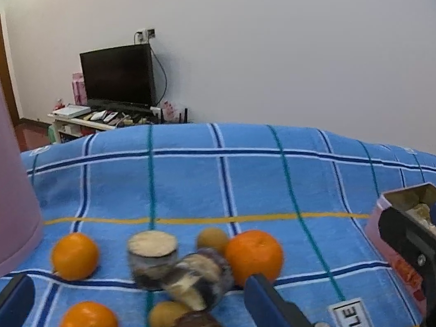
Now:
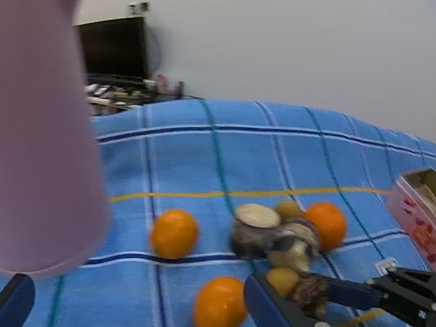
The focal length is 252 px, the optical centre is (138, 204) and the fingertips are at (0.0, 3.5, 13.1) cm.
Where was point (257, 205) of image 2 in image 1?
[160, 233]
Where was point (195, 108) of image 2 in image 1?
[140, 133]
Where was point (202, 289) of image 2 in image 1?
[69, 310]
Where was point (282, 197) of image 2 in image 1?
[216, 225]
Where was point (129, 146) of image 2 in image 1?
[71, 173]
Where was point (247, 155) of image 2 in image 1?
[184, 180]
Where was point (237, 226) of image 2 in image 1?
[129, 254]
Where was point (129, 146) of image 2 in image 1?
[70, 173]
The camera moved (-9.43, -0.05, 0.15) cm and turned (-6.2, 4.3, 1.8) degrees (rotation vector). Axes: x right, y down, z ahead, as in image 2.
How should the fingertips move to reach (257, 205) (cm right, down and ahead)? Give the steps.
In image 1: (160, 233)
Lens distortion: too large to triangulate
Estimated depth ~ 18.7 cm
Right of the camera ~ 9.6 cm
Down from the camera ~ 0.1 cm
From the fingertips = (right, down, depth) - fingertips = (9.6, 0.1, 18.7) - (0.0, 3.5, 13.1) = (9.6, -3.4, 5.6) cm
Between the fingers? no
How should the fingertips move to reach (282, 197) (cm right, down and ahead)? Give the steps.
In image 1: (216, 225)
Lens distortion: too large to triangulate
Estimated depth ~ 23.9 cm
Right of the camera ~ 15.5 cm
Down from the camera ~ -0.7 cm
From the fingertips = (right, down, depth) - fingertips = (15.5, -0.7, 23.9) - (0.0, 3.5, 13.1) = (15.5, -4.2, 10.8) cm
Between the fingers? no
